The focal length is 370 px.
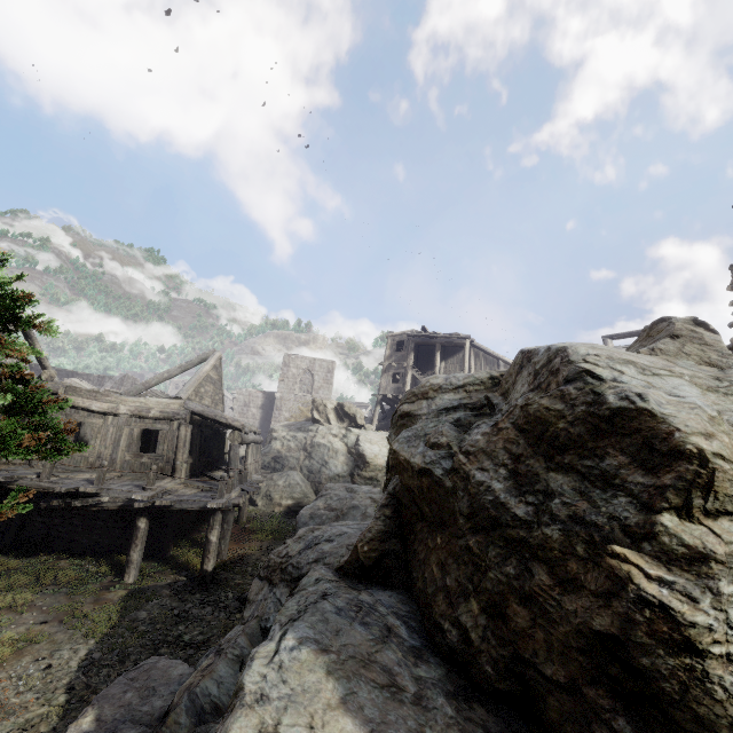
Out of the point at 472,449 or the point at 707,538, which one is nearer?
the point at 707,538

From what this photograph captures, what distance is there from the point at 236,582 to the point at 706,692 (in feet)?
41.5

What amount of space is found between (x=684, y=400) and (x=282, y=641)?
4224 mm

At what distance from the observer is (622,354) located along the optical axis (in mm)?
3527

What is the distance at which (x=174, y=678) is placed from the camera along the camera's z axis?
20.6ft

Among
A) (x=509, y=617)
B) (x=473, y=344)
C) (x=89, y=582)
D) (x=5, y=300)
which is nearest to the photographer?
(x=509, y=617)

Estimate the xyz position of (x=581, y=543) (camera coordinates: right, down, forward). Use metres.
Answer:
(1.57, 1.30, 2.69)

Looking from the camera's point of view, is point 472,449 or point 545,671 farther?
point 472,449

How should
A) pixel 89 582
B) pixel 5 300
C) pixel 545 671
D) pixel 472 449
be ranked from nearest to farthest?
pixel 545 671 → pixel 472 449 → pixel 5 300 → pixel 89 582

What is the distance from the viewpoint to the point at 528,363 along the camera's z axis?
4.52 meters

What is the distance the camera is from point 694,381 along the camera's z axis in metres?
3.44

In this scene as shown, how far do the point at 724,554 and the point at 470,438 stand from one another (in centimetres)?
229

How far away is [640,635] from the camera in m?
2.21

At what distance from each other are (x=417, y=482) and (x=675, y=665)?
275cm

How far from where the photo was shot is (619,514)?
8.61 ft

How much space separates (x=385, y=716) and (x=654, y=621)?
2294 mm

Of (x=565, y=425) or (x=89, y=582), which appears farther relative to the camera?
(x=89, y=582)

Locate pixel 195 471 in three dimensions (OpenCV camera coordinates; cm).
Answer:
(-775, 474, 1658)

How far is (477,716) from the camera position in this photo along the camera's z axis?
10.3ft

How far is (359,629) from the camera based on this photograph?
385 cm

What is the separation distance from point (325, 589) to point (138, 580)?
1015cm

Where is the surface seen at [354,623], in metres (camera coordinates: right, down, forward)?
(-0.13, 2.77, 3.94)

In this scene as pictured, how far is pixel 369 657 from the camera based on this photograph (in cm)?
353
